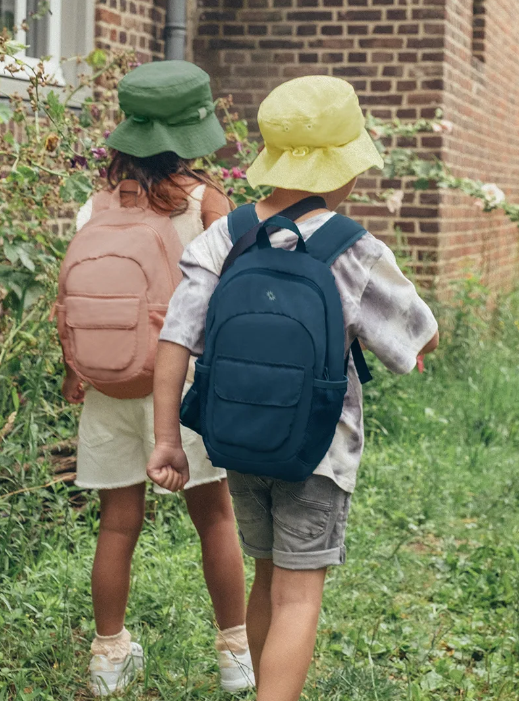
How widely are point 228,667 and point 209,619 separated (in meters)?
0.51

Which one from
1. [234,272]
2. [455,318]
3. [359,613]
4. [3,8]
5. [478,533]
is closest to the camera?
[234,272]

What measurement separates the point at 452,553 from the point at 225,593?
1493 mm

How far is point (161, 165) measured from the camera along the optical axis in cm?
338

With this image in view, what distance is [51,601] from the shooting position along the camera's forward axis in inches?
150

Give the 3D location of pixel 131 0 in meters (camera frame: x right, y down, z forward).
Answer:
(-0.67, -1.83, 7.32)

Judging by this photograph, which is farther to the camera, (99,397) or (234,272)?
(99,397)

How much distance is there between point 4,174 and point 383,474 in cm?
195

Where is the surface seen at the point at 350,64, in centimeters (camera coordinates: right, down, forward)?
(55, -172, 835)

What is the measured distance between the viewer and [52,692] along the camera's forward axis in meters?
3.41

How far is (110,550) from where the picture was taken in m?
3.43

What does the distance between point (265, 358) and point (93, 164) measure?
2.11 metres

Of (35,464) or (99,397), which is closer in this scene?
(99,397)

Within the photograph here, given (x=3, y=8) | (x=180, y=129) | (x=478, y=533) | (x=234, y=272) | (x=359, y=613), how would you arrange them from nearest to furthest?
(x=234, y=272) < (x=180, y=129) < (x=359, y=613) < (x=478, y=533) < (x=3, y=8)

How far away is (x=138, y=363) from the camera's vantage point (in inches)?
129

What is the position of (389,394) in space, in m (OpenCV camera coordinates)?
(0.64, 0.22, 6.86)

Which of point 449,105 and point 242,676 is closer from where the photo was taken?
point 242,676

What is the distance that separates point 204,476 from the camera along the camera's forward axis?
11.0 feet

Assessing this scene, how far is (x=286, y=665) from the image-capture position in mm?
2772

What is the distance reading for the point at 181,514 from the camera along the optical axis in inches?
193

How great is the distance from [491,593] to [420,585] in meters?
0.23

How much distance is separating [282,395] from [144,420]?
0.87 m

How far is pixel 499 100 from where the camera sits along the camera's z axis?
431 inches
